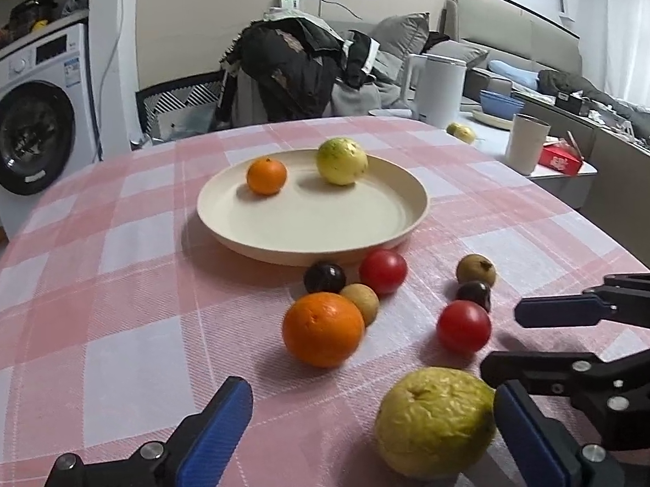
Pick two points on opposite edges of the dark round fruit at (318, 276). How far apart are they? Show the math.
Physical size ~ 3.1 cm
Opposite edges: (303, 276), (345, 276)
Apparent size = 345 - 303 = 42 px
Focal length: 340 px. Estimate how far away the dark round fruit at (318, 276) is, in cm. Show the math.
Distance from the camera = focal length * physical size / apparent size = 340 * 3.1 / 42 = 25.1 cm
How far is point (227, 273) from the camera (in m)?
0.268
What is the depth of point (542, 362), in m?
0.154
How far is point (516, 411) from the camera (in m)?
0.095
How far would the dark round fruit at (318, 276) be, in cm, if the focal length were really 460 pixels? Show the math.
Distance from the camera = focal length * physical size / apparent size = 460 * 3.1 / 42 = 34.0 cm
